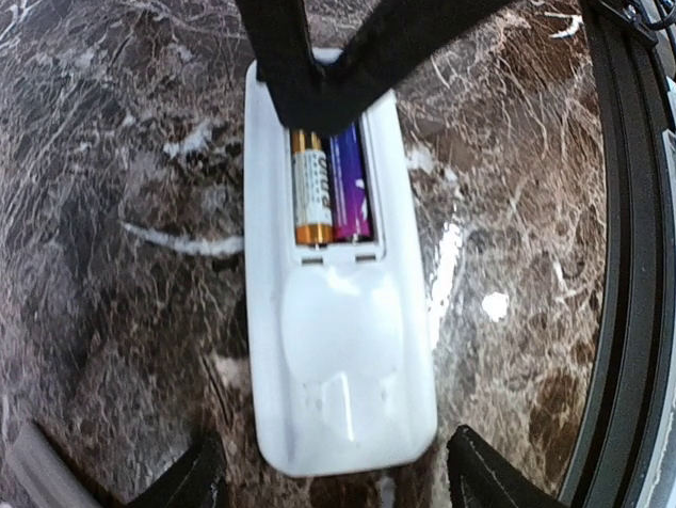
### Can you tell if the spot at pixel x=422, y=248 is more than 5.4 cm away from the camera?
Yes

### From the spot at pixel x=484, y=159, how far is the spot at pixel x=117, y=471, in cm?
17.0 cm

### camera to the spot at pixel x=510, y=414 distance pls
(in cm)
10.7 cm

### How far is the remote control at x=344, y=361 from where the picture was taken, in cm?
8.7 cm

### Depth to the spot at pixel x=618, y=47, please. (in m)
0.170 m

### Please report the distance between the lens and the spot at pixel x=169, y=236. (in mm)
109 mm

